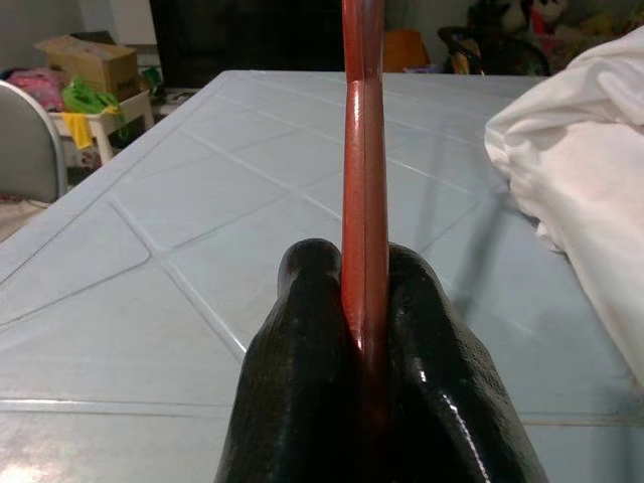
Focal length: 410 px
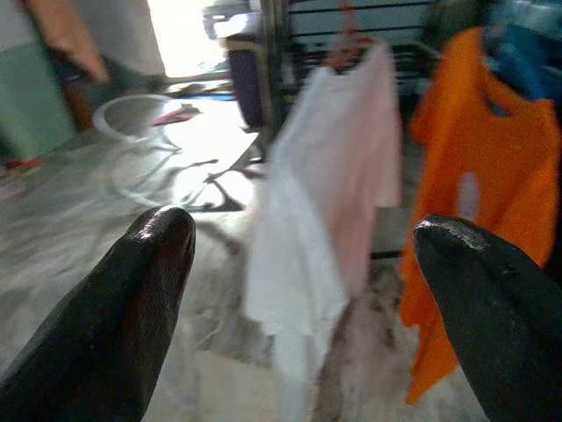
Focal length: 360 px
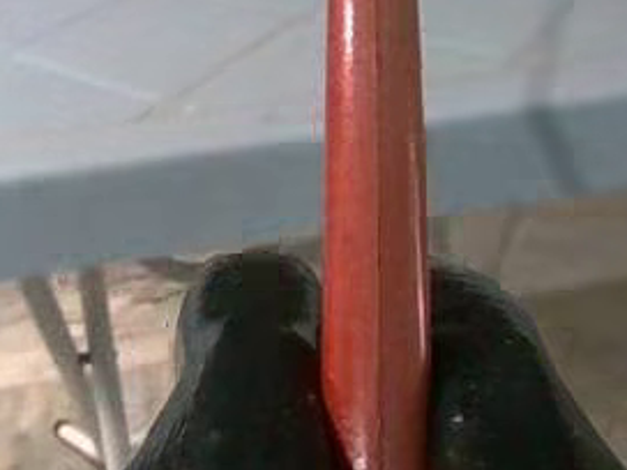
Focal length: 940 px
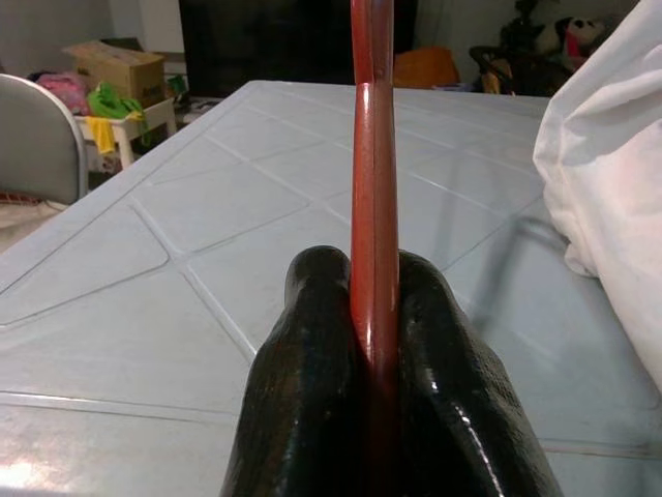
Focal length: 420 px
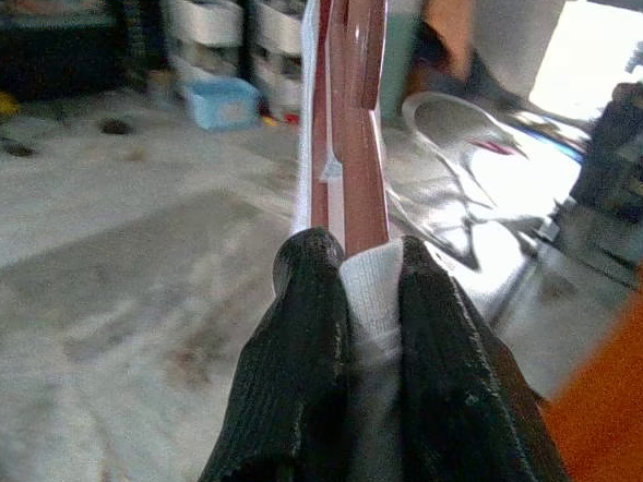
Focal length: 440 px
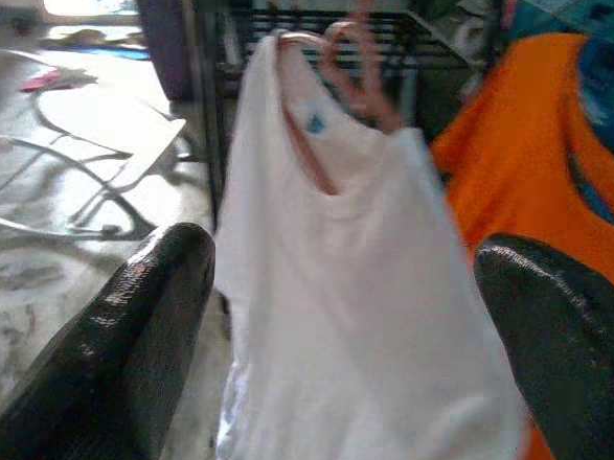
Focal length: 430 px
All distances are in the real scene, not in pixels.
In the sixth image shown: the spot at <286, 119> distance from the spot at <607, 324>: 12.0 in
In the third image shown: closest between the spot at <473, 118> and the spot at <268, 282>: the spot at <268, 282>
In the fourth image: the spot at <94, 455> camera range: 5.1 in
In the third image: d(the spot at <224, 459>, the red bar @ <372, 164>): 1.1 in
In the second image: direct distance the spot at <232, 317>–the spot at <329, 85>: 31.1 in
